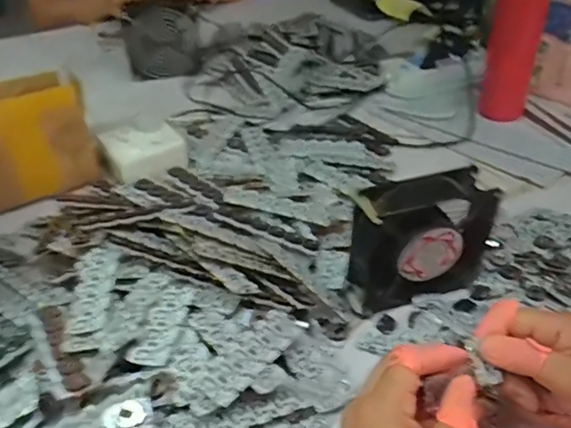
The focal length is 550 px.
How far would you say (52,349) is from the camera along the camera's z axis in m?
0.416

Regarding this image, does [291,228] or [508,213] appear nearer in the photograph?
[291,228]

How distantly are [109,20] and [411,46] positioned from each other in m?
0.569

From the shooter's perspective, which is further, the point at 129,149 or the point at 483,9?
the point at 483,9

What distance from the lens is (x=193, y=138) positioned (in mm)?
737

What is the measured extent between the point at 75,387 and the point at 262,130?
45.5 cm

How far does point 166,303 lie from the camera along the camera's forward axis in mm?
436

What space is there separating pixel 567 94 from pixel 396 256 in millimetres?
487

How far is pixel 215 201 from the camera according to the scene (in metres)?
0.556

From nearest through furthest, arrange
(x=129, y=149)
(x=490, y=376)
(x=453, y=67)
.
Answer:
(x=490, y=376) → (x=129, y=149) → (x=453, y=67)

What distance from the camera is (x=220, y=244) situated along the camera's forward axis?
0.494m

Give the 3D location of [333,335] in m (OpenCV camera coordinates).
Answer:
(0.042, 0.106, 0.477)

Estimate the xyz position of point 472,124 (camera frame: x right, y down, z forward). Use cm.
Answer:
(25.0, -11.9, 73.0)

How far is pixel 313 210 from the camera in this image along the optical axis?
56.7 centimetres

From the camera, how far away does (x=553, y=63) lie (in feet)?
2.495

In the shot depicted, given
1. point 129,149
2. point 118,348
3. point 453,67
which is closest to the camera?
point 118,348

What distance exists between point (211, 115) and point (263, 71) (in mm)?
134

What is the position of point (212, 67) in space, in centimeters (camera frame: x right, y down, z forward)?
(-12.1, -24.2, 90.5)

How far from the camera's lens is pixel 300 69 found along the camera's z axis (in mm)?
860

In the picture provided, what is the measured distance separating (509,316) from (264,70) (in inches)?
24.08

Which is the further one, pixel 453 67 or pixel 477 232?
pixel 453 67

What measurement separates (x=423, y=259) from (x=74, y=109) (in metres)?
0.416

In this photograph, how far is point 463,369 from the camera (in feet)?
1.147
